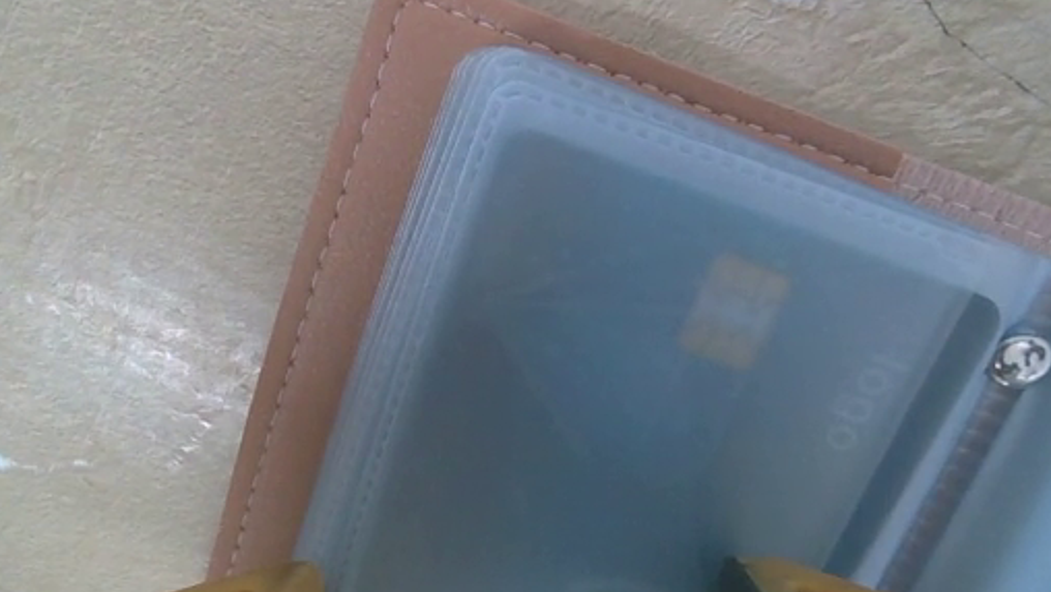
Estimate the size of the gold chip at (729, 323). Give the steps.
Real span ≈ 1.2 cm
Edges: (714, 361), (753, 263)
Apparent span = √((753 - 714)² + (361 - 263)²) = 105 px
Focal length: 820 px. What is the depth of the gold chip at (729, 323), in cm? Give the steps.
Depth = focal length × real span / apparent span = 820 × 1.2 / 105 = 9.4 cm
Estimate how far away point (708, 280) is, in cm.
9.3
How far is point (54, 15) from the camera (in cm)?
9.1
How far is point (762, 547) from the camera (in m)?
0.101
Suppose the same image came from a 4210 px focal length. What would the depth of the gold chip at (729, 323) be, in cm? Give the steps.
Depth = focal length × real span / apparent span = 4210 × 1.2 / 105 = 48.1 cm
